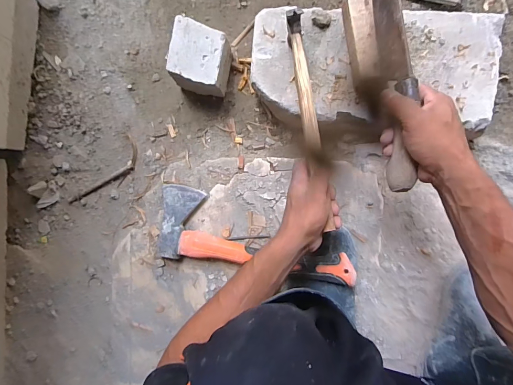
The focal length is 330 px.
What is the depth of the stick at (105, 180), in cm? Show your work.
Opposite edges: (131, 136), (71, 203)
Actual span ≈ 19.7 cm
Span in the image = √((131 − 71)² + (203 − 136)²) = 90 px
Distance = focal length × actual span ÷ span in the image = 330 × 19.7 ÷ 90 = 72.2 cm
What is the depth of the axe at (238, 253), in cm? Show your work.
Opposite edges: (158, 235), (355, 266)
Actual span ≈ 36.2 cm
Span in the image = √((355 − 158)² + (266 − 235)²) = 199 px
Distance = focal length × actual span ÷ span in the image = 330 × 36.2 ÷ 199 = 60.0 cm
